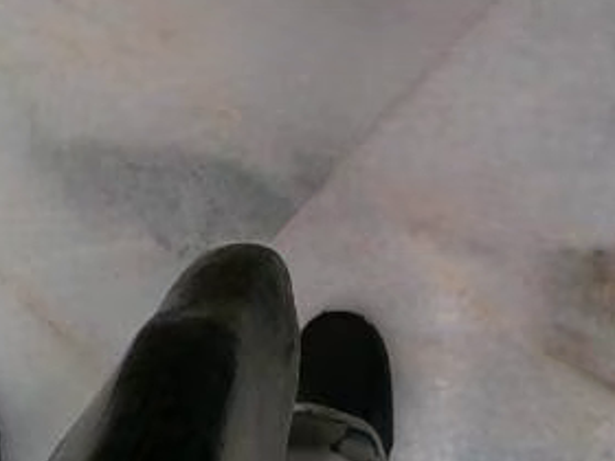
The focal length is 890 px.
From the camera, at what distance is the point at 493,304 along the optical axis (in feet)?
2.072

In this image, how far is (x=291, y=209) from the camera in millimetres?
650

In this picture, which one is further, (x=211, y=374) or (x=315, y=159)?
(x=315, y=159)

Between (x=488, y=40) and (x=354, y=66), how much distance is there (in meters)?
0.101

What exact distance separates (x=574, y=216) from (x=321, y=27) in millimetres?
231

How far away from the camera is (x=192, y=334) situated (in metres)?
0.074

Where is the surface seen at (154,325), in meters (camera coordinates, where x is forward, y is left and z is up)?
(0.077, 0.013, -0.008)

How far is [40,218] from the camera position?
0.668 meters

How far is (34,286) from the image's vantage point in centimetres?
66.6

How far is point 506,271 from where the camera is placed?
63.2 centimetres

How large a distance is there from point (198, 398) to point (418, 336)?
1.901ft

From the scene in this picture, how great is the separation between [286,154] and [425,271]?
131 millimetres

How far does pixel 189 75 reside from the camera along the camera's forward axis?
2.173 ft

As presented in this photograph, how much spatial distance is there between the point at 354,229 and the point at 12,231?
250 mm

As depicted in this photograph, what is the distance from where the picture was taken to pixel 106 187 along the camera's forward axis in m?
0.664

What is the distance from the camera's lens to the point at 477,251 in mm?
634

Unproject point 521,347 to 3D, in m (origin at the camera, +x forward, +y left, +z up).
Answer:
(0.628, -0.153, -0.084)

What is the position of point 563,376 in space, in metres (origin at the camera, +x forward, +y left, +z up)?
(0.624, -0.182, -0.104)

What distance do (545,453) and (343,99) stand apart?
0.290 metres

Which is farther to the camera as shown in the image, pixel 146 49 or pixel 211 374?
pixel 146 49
